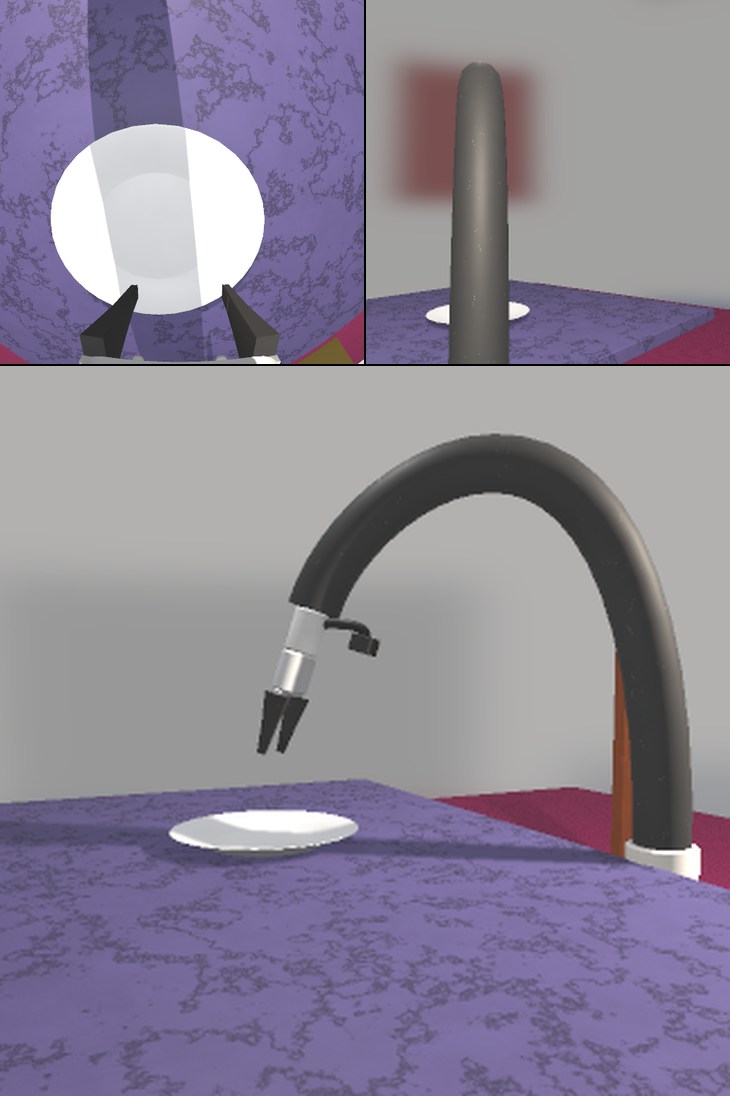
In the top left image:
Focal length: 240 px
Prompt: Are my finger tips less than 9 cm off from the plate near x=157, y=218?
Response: no

